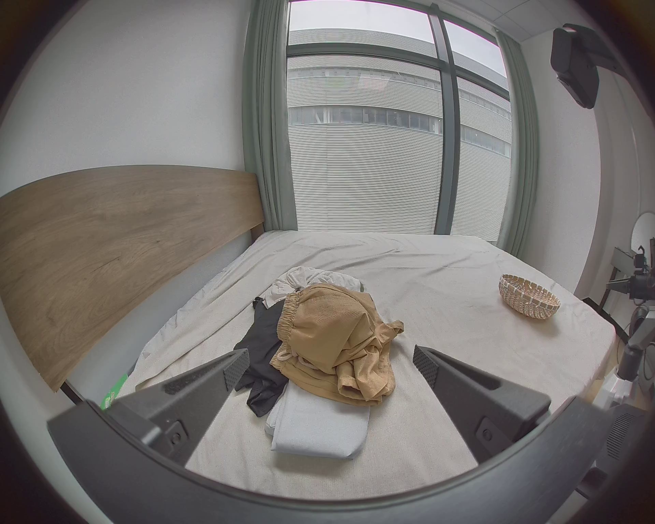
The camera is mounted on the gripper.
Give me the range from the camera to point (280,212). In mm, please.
Its depth is about 1354 mm.
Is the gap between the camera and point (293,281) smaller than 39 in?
Yes.
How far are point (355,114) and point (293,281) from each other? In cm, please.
It comes to 140.5 cm.
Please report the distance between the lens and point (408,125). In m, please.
1.154 m, roughly.
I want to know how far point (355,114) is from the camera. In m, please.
Around 1.143 m.
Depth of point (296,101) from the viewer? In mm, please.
Roughly 1116 mm.
